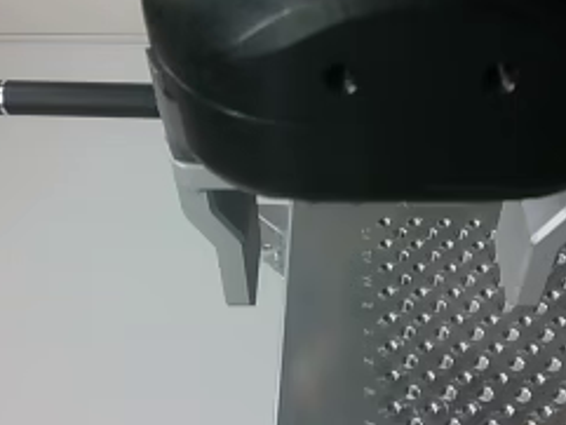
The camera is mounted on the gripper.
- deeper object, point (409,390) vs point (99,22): Point (99,22).
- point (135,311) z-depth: 132 cm.
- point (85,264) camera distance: 140 cm.
